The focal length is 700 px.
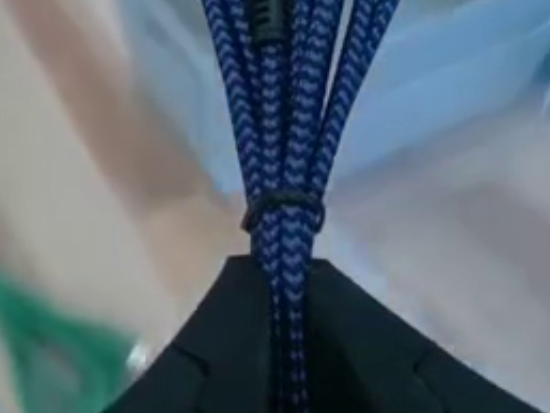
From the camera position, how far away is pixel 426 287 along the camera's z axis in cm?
28.1

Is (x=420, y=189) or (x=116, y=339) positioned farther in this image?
(x=420, y=189)

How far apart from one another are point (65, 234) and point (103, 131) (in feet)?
0.204

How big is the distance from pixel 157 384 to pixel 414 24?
0.224 m

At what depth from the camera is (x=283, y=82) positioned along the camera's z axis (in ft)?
0.345

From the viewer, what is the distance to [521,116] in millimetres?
343

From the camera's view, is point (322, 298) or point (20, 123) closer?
point (322, 298)

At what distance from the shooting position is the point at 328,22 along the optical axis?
0.106 metres

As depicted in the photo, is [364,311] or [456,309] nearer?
[364,311]

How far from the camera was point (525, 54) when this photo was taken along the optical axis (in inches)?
12.60

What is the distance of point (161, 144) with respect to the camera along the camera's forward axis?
32.7 centimetres

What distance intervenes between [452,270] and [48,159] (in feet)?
0.608

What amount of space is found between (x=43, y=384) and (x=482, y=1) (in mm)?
220

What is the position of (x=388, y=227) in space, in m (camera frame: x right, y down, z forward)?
(0.047, 0.009, 0.298)

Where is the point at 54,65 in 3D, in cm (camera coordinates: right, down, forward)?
(-11.8, -7.5, 36.1)

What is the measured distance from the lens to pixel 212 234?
0.296 meters

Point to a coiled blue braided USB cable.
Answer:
(292,16)

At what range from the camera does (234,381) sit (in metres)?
0.068
